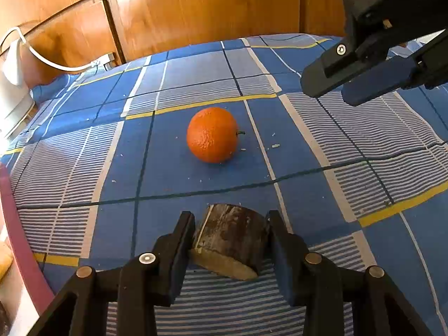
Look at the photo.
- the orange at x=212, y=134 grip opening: 3.5cm
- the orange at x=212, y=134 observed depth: 13.8cm
